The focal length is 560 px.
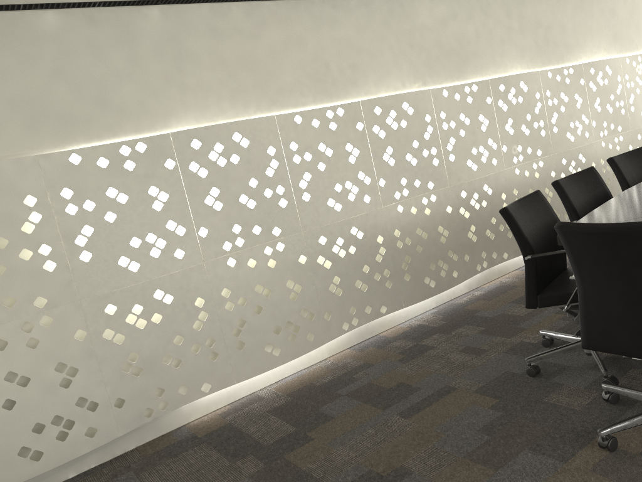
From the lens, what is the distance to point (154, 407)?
2.64 metres

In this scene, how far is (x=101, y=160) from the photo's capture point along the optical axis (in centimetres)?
256

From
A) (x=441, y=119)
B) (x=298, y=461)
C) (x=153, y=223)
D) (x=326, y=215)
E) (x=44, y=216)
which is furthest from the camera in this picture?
(x=441, y=119)

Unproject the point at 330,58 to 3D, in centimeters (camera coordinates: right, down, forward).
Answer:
(5, -107, 327)

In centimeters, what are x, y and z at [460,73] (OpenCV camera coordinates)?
(97, -117, 387)

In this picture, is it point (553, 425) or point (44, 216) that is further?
point (44, 216)

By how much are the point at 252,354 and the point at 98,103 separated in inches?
56.6

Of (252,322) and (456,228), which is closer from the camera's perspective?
(252,322)

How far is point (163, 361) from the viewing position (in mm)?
2716

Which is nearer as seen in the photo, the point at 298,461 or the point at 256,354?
the point at 298,461

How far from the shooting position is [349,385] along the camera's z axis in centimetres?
279

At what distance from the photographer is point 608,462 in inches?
68.7

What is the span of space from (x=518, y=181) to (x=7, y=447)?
3.56m

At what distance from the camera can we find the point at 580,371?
2.38 metres

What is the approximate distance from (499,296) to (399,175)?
103cm

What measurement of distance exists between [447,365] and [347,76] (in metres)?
1.77

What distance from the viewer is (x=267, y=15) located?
304 cm

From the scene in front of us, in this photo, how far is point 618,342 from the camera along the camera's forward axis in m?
1.75

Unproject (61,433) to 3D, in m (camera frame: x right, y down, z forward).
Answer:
(-1.15, 0.85, 2.46)

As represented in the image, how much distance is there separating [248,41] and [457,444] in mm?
2228

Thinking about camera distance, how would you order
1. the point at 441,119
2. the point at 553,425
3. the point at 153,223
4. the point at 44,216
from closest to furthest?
1. the point at 553,425
2. the point at 44,216
3. the point at 153,223
4. the point at 441,119

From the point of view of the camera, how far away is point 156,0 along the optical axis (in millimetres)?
2674

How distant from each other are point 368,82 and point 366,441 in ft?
7.06
